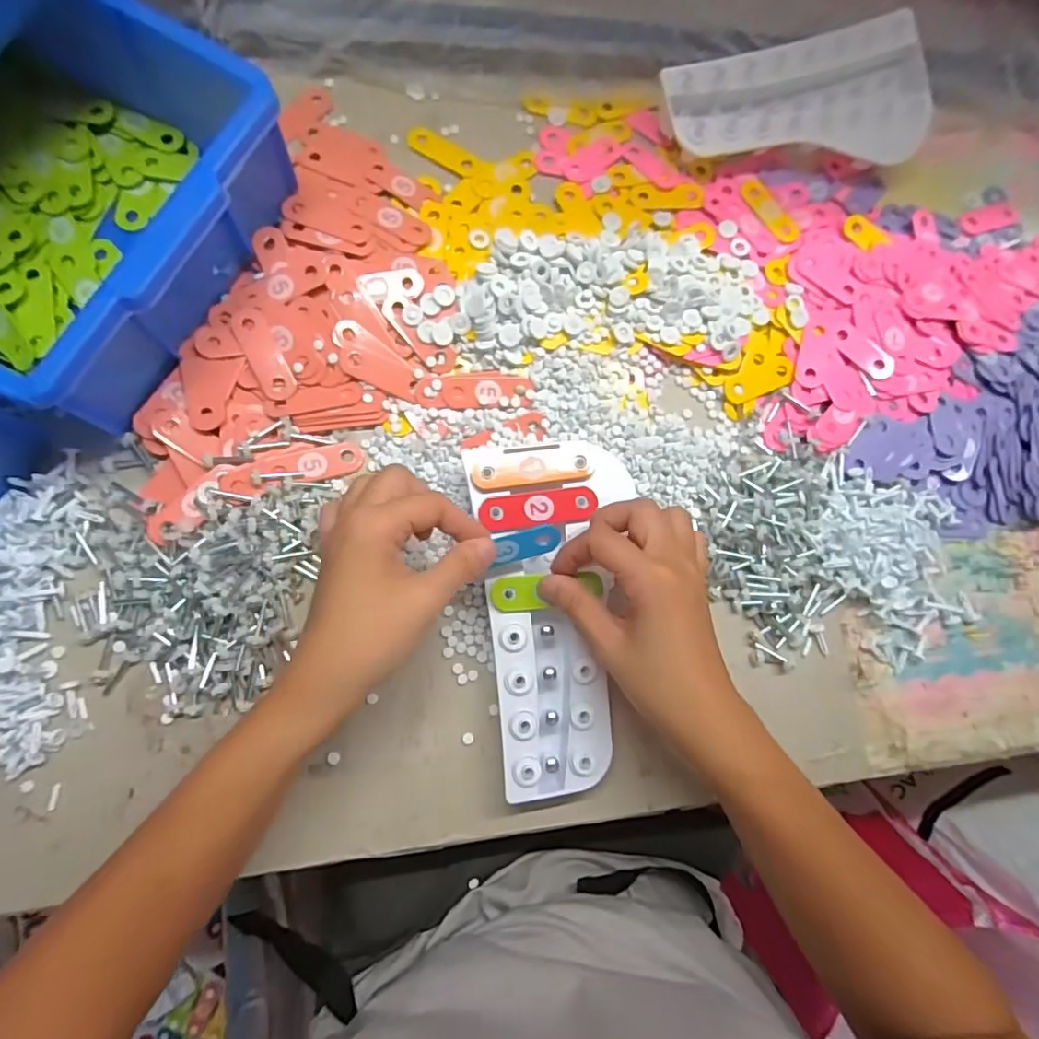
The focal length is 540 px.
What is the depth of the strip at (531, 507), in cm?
36.9
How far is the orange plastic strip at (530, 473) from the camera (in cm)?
37.4
